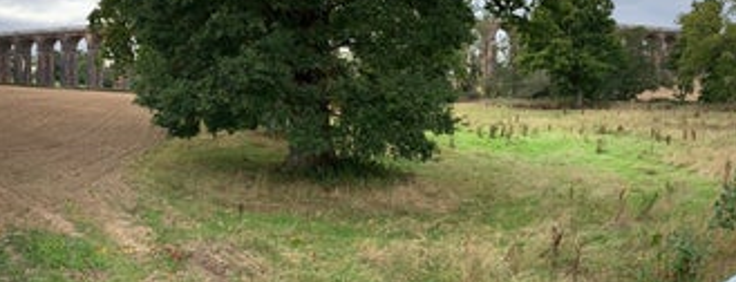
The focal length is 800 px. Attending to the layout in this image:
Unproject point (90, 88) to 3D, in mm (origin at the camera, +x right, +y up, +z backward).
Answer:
(-19919, 3769, -56110)

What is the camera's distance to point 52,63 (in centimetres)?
5875

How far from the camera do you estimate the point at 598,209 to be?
12785 millimetres

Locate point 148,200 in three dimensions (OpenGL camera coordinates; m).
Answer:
(-3.57, -0.96, -12.81)

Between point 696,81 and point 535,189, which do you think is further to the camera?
point 696,81

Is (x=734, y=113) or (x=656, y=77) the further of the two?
(x=656, y=77)

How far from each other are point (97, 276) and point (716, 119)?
31.6 metres

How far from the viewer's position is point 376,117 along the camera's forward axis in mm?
13596

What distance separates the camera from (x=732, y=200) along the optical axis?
836cm

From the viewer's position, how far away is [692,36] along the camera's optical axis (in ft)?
179

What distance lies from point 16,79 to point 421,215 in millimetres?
53870

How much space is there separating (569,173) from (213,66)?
826 centimetres

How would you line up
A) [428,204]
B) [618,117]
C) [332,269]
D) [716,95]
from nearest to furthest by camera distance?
1. [332,269]
2. [428,204]
3. [618,117]
4. [716,95]

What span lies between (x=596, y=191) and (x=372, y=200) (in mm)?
4118

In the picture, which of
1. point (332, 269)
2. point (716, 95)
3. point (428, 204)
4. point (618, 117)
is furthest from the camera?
point (716, 95)

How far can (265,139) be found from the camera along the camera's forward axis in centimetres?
2091

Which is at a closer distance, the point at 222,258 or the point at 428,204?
the point at 222,258

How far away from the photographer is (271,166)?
651 inches

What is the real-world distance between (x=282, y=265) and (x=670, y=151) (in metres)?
15.1

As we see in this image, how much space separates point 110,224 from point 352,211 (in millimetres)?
3982

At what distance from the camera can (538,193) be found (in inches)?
578

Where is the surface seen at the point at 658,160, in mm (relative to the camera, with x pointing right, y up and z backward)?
(6950, -445, -19896)

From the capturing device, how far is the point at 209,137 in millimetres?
21538
